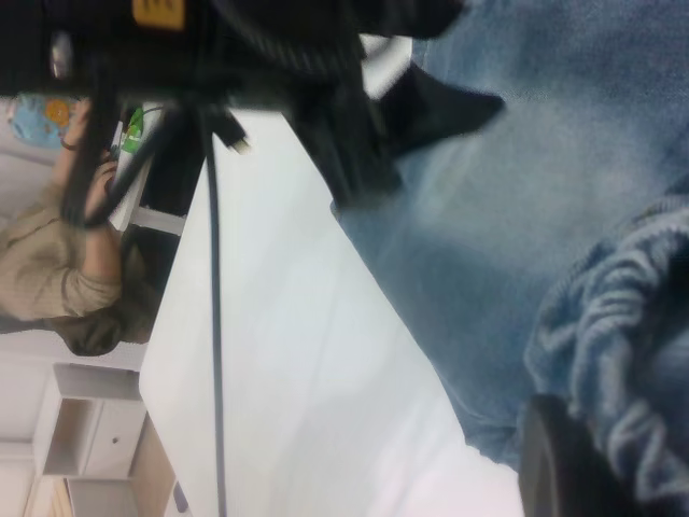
Depth-wise, of the surface at (41,65) and the surface at (61,163), the nearer is the surface at (41,65).
A straight line from the surface at (156,450) to the surface at (360,452) would be 2.7 m long.
The distance between the lens and the surface at (97,362) is 3.0 m.
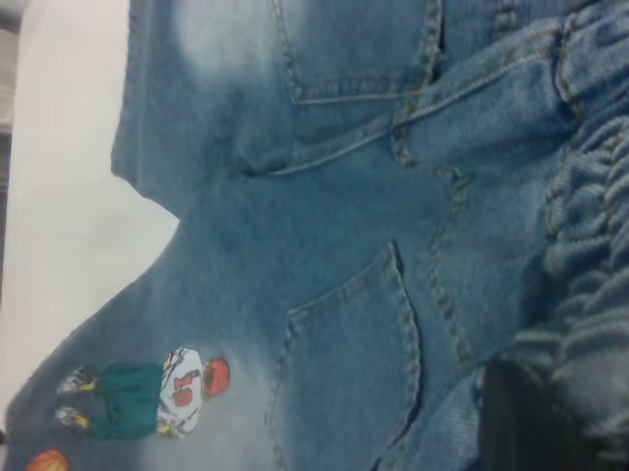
Depth-wise, of the surface at (579,453) and the surface at (27,23), the nearer is the surface at (579,453).
A straight line from the surface at (314,204) to the surface at (27,23) would be 0.7 m long.
The distance between the lens and the surface at (314,204) is 0.3 m.
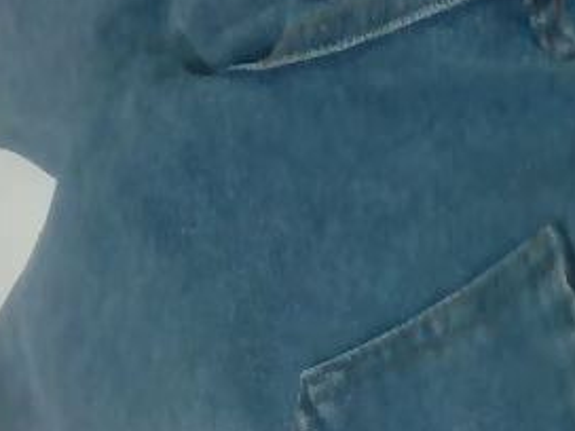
Depth-wise, of the surface at (155,13) and the surface at (24,233), the nearer is the surface at (155,13).
The distance between the lens and the surface at (15,7) is 0.5 m.
